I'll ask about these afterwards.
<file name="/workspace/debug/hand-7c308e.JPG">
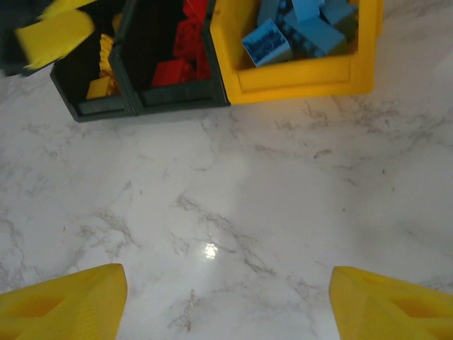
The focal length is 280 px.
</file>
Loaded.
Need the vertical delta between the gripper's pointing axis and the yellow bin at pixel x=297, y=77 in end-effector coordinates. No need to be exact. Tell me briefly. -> Should be 5 cm up.
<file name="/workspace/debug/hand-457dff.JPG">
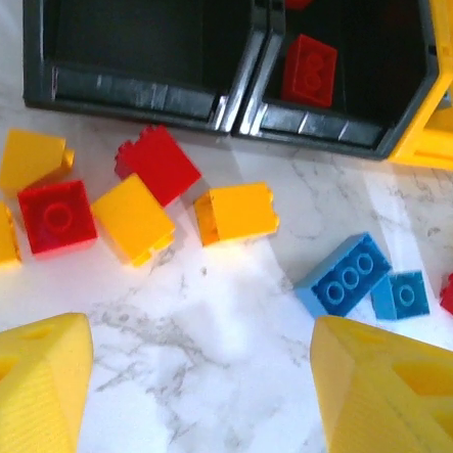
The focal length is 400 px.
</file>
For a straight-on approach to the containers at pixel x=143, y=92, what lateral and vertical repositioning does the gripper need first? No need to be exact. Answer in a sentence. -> You'd go 3 cm left and 2 cm up.
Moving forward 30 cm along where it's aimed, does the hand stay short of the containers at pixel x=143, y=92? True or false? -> False.
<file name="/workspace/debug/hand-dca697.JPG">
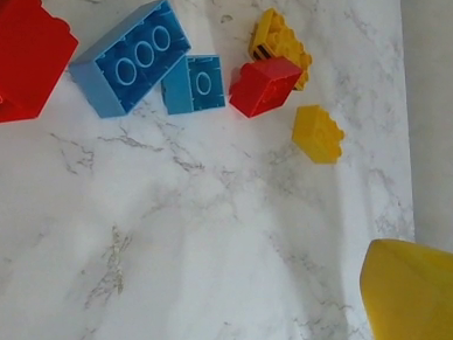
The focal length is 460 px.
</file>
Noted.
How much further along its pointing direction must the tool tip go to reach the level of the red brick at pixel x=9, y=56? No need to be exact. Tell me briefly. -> 8 cm from the fingertips.
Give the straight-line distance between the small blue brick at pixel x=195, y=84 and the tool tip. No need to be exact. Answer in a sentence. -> Distance is 17 cm.
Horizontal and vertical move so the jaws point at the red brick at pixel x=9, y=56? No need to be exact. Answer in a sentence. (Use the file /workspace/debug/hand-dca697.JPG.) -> Translate 6 cm left and 1 cm up.
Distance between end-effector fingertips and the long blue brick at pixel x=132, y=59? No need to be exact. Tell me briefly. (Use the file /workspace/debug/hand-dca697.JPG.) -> 14 cm away.
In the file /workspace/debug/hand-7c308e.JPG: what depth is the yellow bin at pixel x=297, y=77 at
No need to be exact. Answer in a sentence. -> It's 22 cm away.
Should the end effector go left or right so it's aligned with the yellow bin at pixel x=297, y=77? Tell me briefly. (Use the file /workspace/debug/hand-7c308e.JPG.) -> Right for the yellow bin at pixel x=297, y=77.
